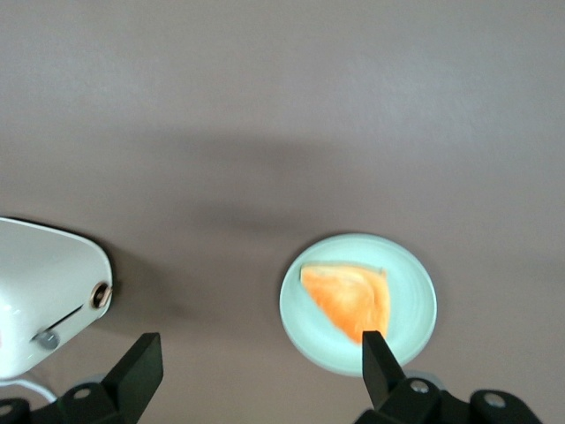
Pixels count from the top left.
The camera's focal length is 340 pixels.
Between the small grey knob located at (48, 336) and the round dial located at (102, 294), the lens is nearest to the small grey knob.
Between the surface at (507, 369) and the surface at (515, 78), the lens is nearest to the surface at (515, 78).
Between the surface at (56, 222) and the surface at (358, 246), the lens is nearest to the surface at (358, 246).
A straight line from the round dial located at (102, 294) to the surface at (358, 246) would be 36.6 centimeters long.
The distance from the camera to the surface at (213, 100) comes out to 43.0 centimeters.
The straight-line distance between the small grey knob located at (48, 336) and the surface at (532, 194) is 58.2 centimeters.
